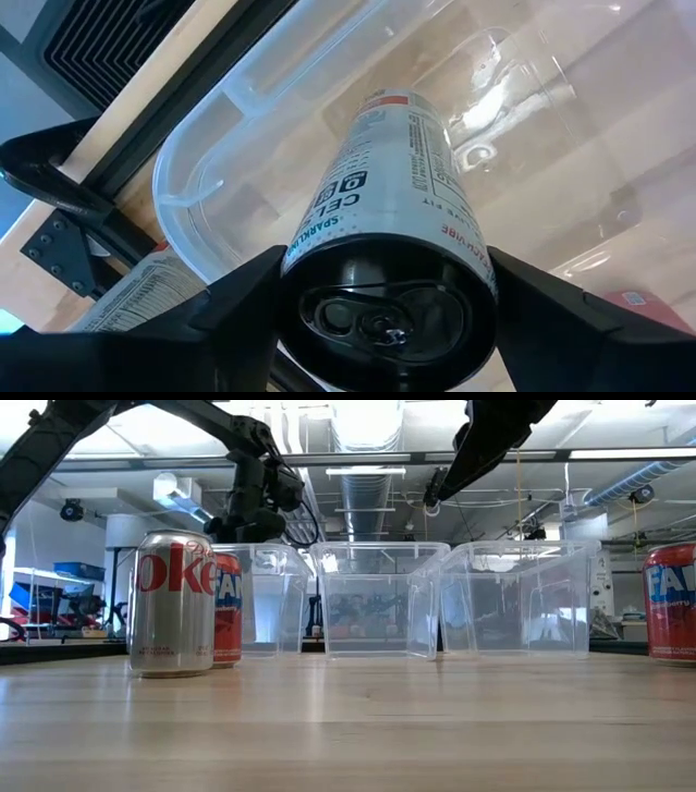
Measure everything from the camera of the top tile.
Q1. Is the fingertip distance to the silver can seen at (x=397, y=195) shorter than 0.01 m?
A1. no

